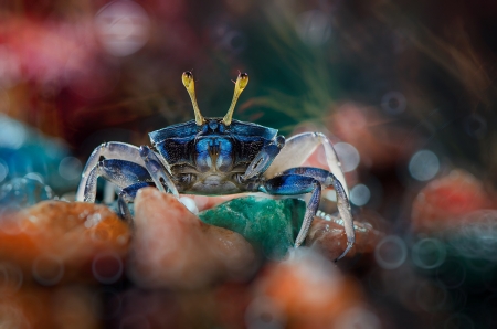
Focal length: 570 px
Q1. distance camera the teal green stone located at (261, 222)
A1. 7.8 cm

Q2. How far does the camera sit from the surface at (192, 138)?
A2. 10.3 cm

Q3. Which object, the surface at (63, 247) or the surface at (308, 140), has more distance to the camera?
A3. the surface at (308, 140)

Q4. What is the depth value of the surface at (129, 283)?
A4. 5.9 cm

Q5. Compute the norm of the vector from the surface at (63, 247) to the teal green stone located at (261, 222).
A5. 2.7 cm

